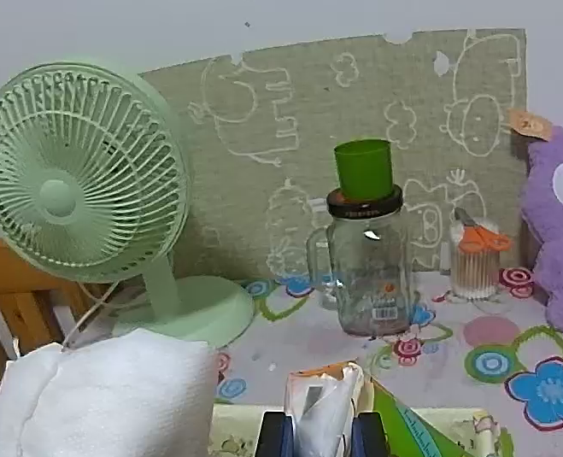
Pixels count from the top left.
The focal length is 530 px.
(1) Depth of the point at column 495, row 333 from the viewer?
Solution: Looks like 47.4cm.
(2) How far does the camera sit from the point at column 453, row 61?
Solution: Approximately 53.2cm.
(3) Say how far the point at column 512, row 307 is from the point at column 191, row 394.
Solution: Just about 46.0cm.
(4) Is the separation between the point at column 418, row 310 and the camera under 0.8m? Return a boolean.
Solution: true
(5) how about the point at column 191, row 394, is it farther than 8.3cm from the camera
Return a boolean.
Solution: true
